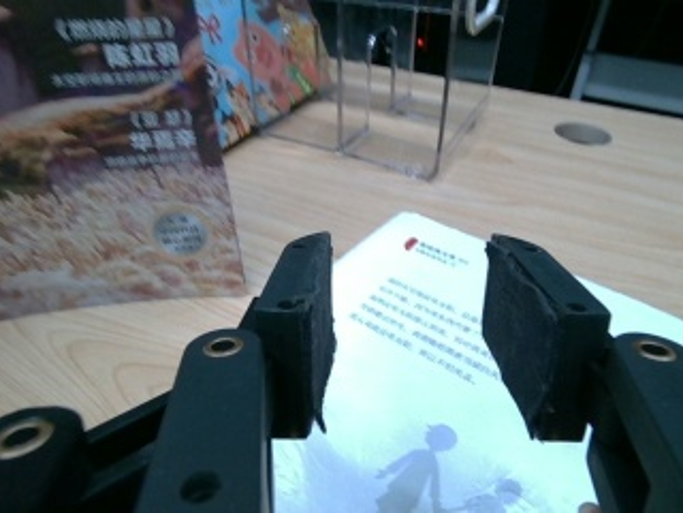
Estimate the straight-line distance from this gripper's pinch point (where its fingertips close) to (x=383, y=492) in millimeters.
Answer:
60

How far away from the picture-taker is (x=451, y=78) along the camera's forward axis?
289 millimetres

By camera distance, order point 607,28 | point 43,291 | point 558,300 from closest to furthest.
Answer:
point 558,300
point 43,291
point 607,28

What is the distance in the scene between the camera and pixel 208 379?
6.3 cm

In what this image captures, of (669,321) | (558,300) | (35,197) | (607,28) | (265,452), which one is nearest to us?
(265,452)

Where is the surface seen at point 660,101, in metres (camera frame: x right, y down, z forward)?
(1.110, -0.539, 1.534)

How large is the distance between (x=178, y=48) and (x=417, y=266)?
12.8 centimetres

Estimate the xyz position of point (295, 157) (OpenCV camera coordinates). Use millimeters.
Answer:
(-35, -78, 368)

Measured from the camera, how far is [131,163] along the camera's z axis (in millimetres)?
202

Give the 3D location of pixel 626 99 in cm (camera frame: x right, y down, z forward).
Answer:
(102.0, -56.2, 158.7)

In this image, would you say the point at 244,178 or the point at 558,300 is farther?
the point at 244,178

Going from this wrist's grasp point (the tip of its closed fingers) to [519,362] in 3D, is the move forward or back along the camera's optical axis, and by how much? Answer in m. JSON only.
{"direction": "back", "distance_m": 0.028}

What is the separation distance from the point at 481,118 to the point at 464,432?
0.34 meters

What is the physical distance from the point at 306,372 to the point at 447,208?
9.92 inches

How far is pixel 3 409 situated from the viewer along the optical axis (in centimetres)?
19.5

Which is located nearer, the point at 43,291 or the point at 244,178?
the point at 43,291

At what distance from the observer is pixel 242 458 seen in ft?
0.17

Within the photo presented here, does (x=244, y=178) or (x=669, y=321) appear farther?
(x=244, y=178)

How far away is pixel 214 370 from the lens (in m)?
0.07

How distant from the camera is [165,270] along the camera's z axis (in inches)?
9.23

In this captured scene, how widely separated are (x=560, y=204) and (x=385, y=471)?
0.812 feet

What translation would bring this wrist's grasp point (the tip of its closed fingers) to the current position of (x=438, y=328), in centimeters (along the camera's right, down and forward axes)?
(2.0, 2.0, 6.0)

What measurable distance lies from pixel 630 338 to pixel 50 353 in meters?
0.23

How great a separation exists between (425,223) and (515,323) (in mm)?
141

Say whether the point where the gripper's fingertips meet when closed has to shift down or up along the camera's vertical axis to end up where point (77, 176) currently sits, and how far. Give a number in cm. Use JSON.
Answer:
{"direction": "up", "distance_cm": 4.0}

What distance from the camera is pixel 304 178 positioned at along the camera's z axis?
342 millimetres

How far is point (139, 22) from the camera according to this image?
6.77 inches
